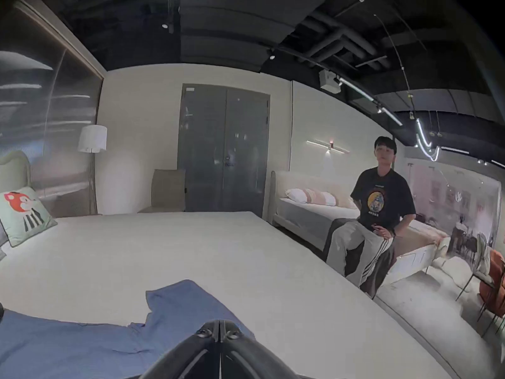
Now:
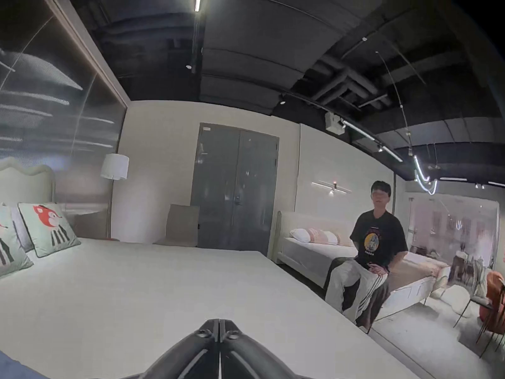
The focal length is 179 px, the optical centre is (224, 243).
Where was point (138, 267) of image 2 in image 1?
[110, 240]
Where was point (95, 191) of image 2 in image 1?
[75, 171]
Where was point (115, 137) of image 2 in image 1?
[92, 112]
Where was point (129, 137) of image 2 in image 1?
[107, 109]
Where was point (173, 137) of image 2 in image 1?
[154, 101]
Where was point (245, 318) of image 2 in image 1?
[230, 295]
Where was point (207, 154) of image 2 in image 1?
[192, 115]
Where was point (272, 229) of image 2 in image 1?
[265, 189]
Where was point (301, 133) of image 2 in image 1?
[294, 91]
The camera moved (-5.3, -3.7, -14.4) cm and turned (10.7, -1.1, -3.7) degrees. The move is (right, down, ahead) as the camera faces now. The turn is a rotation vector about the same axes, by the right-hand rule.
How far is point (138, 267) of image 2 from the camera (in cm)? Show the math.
Match in image 1: (110, 240)
Lens distortion: too large to triangulate
Depth ≈ 82.1 cm
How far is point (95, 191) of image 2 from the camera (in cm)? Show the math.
Match in image 1: (75, 171)
Lens distortion: too large to triangulate
Depth ≈ 202.7 cm
